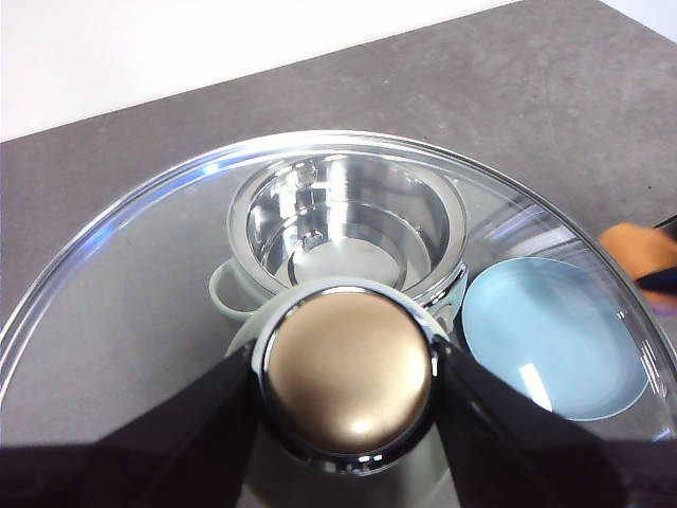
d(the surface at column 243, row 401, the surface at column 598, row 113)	84.9 centimetres
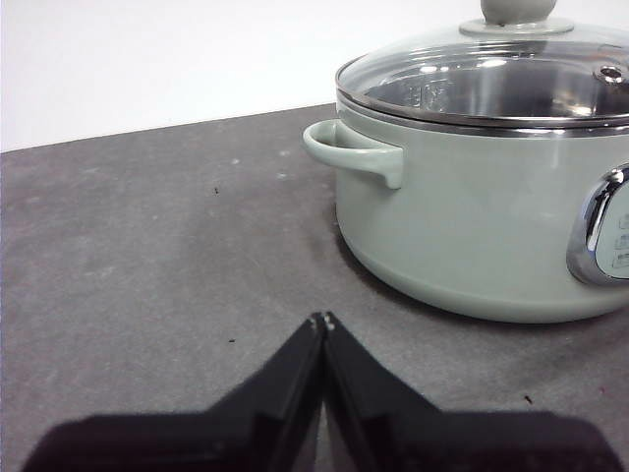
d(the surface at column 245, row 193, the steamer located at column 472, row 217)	30.6 centimetres
